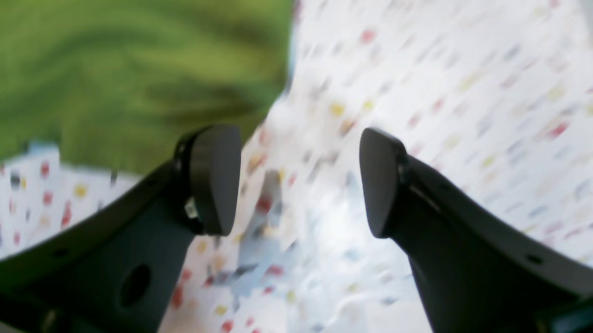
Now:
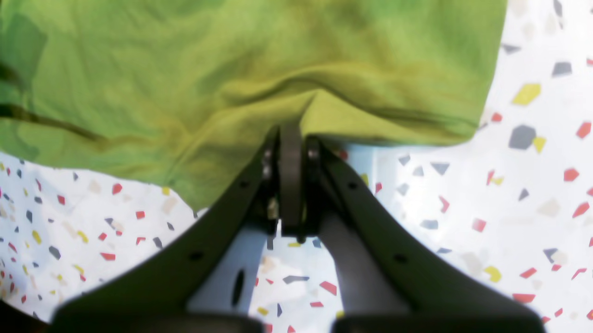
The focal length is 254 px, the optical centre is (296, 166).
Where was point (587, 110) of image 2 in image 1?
[412, 108]
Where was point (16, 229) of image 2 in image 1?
out of view
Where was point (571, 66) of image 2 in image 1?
[394, 83]
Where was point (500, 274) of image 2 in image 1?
hidden
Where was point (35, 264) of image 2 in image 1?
out of view
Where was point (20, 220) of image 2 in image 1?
out of view
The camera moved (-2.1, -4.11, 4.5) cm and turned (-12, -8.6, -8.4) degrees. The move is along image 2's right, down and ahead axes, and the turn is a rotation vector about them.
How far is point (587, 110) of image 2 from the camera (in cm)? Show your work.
Same point in image 1: (412, 108)
Lens distortion: too large to triangulate
Depth ≈ 12.9 cm
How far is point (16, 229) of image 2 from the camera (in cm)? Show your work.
Same point in image 1: out of view, so can't triangulate
Depth ≈ 22.5 cm
